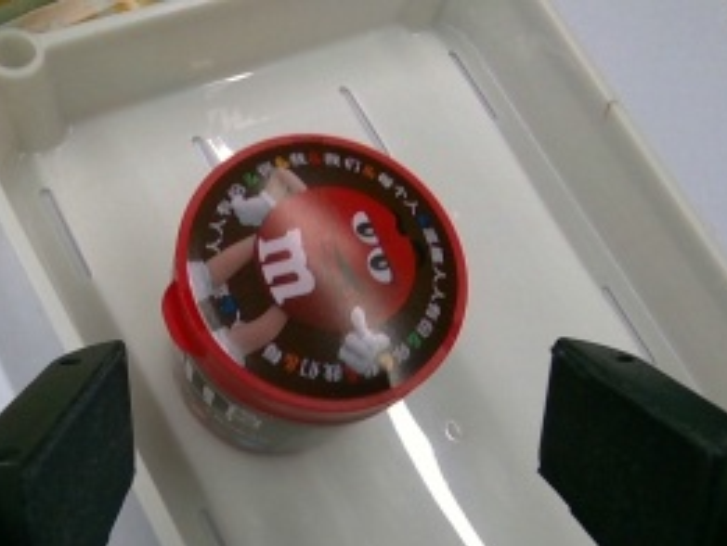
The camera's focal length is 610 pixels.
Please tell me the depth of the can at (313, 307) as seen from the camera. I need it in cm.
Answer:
It's roughly 12.4 cm from the lens.
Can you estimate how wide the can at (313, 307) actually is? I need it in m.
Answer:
0.068 m, roughly.
